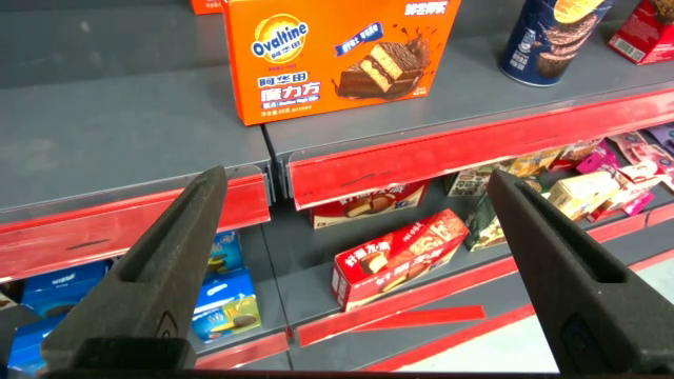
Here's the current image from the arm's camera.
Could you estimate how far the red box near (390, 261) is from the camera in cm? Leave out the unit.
54

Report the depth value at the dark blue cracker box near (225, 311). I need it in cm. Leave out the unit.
48

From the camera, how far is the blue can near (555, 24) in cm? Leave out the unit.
30

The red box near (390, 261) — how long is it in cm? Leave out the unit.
25

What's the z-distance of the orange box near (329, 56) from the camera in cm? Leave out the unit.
25

